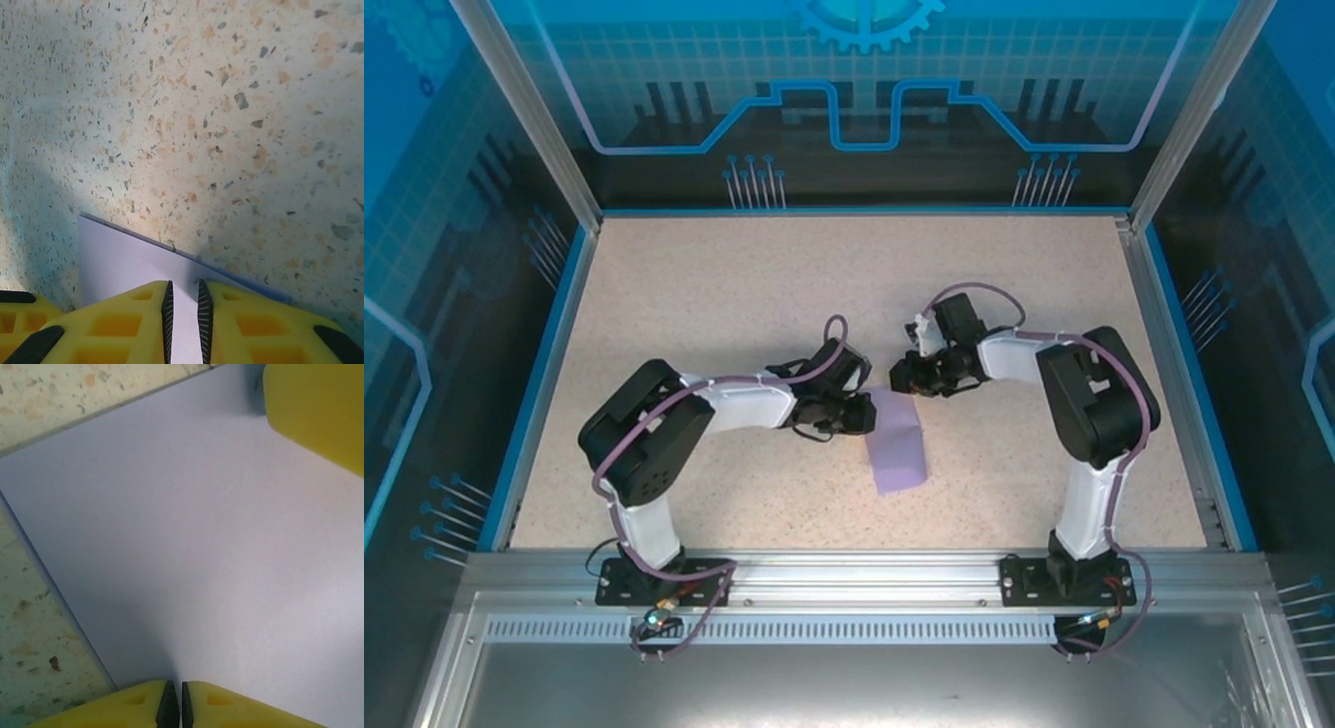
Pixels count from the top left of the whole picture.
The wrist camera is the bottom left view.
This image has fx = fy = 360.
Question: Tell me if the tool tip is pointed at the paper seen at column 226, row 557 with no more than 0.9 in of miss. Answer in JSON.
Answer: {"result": false}

